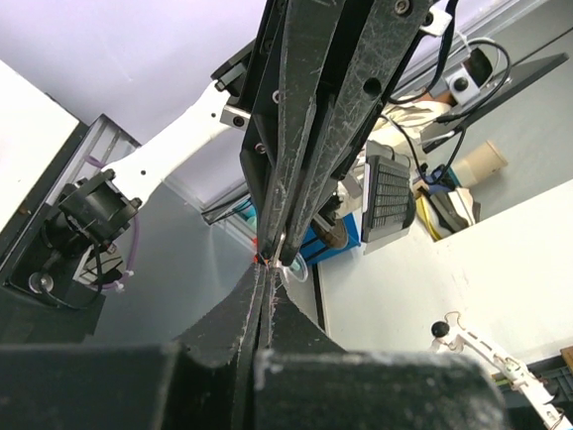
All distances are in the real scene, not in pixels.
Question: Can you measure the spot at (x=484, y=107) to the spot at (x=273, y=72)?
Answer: 49.2 centimetres

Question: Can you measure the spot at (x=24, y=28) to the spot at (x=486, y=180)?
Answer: 283.7 centimetres

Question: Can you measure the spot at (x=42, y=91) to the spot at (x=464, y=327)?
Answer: 106.4 centimetres

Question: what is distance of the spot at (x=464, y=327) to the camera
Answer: 97.7 centimetres

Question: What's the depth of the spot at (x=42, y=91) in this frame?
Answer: 69.9 centimetres

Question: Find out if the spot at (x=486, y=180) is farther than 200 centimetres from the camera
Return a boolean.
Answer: true

